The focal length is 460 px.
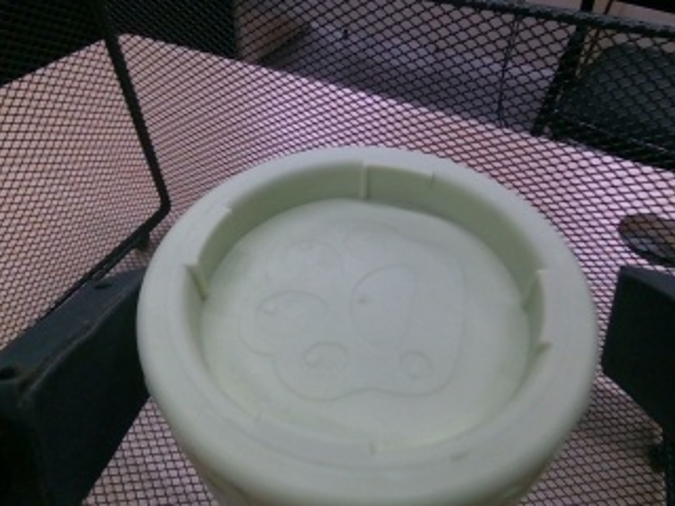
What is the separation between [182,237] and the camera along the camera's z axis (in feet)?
0.29

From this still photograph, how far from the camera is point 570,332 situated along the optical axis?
0.07 metres

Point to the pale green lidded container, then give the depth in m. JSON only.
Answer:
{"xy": [365, 332], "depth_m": 0.082}

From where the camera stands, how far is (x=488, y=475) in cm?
5.7

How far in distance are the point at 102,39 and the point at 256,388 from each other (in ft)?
0.68

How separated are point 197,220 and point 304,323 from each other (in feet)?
0.10

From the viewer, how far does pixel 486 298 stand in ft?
0.29

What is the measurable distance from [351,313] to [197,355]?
0.03 meters

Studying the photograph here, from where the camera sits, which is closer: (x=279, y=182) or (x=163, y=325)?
(x=163, y=325)

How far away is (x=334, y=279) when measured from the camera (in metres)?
0.09

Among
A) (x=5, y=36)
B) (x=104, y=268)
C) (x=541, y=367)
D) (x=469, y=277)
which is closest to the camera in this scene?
(x=541, y=367)

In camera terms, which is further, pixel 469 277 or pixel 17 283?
pixel 17 283

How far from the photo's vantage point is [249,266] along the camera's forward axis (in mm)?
93

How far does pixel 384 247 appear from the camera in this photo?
0.10 m

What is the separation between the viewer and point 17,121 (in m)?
0.19

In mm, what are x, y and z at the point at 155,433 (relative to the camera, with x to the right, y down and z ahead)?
(-82, 82, 208)

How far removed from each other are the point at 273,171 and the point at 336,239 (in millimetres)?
20

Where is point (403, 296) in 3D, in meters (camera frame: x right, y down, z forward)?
(0.013, 0.008, 0.088)
